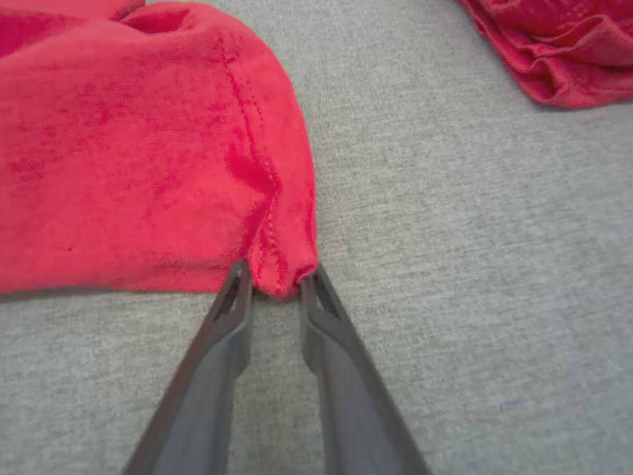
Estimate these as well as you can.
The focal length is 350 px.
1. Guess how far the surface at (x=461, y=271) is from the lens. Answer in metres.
0.109
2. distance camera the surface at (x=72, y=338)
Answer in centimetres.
8.8
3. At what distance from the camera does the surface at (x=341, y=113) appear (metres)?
0.135
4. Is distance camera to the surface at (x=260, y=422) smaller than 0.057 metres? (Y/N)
N
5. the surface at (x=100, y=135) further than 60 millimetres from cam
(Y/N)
Y
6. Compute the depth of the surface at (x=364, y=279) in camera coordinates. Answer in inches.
4.1
